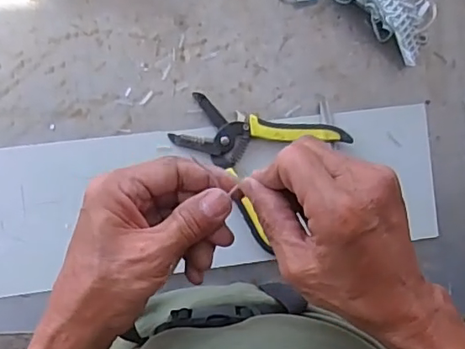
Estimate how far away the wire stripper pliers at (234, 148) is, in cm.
51.9
